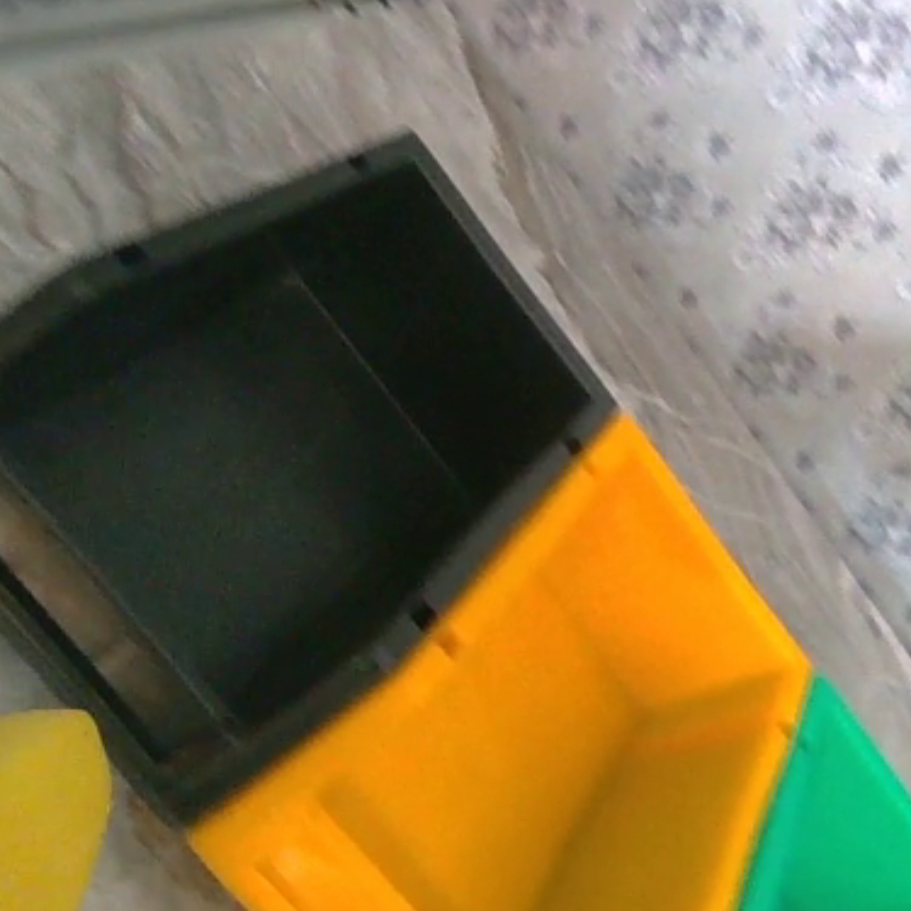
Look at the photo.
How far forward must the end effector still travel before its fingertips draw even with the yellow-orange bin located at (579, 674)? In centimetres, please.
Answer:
22 cm
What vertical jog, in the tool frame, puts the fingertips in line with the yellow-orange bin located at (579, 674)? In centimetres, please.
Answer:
18 cm down
